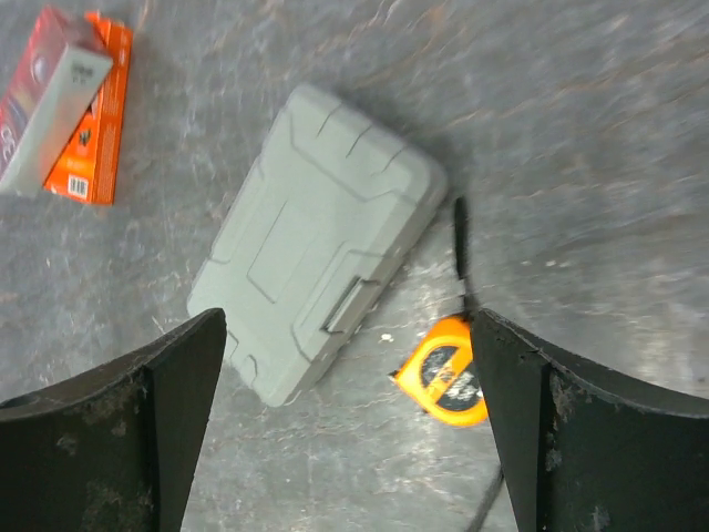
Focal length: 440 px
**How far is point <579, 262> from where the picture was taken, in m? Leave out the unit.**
0.244

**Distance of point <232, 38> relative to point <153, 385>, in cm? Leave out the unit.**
34.8

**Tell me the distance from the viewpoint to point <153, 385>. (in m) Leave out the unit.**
0.096

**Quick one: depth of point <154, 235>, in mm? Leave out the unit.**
422

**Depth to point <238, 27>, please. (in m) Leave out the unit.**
0.357

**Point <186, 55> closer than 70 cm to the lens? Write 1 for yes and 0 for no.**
1

